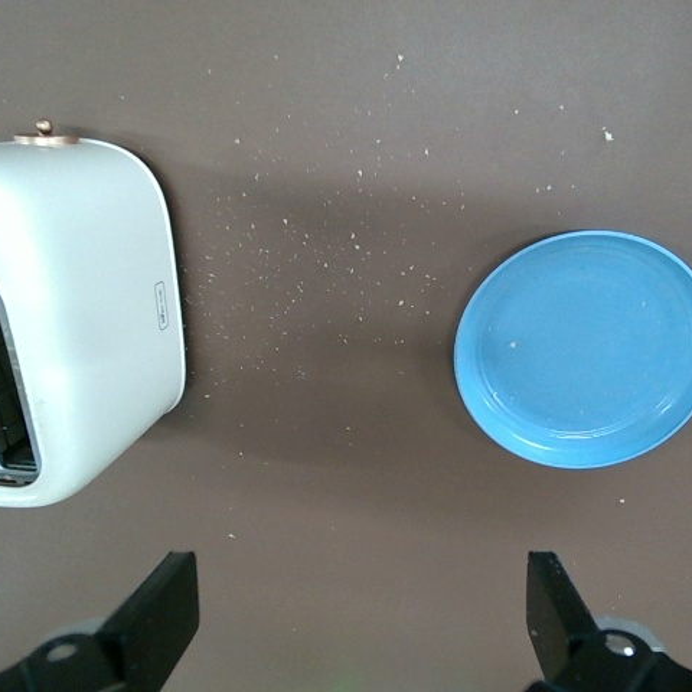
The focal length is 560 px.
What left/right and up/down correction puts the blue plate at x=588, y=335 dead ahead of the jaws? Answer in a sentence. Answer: Slide 15.9 cm to the right and 5.1 cm up.
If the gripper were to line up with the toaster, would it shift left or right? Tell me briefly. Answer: Left.
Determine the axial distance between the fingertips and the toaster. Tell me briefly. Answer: 16.1 cm from the fingertips.
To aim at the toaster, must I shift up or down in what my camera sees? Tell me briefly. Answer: Direction: up.
